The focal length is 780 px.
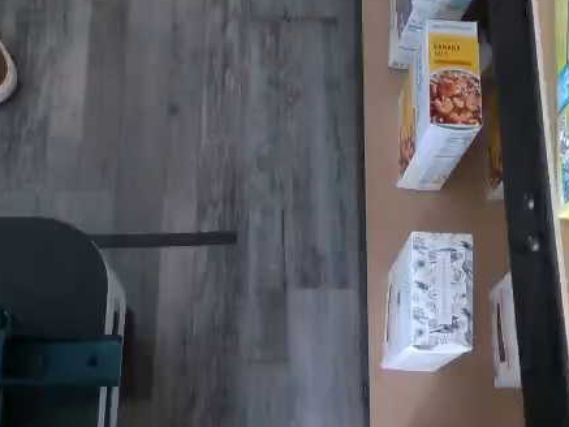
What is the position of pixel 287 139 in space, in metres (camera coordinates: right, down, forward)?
(0.004, -0.104, 1.109)

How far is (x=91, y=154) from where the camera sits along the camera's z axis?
110.7cm

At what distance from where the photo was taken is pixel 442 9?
36.12 inches

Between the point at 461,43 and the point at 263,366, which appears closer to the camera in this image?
the point at 461,43

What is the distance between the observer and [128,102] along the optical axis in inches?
44.50

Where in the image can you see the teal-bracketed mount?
(5, 365)

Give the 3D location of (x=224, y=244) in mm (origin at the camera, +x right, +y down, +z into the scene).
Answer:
(-81, 41, 1066)

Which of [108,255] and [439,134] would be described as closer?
[439,134]

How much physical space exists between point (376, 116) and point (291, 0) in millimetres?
276

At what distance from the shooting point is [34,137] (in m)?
1.114

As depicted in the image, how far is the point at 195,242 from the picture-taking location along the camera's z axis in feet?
3.494

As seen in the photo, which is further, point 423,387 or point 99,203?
point 99,203

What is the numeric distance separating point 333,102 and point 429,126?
31.8cm

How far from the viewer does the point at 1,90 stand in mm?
1098

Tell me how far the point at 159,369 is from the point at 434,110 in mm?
484

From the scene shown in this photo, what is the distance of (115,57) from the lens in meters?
1.152

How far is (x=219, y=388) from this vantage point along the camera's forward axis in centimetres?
101.0

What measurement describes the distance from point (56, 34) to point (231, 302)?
1.566 ft
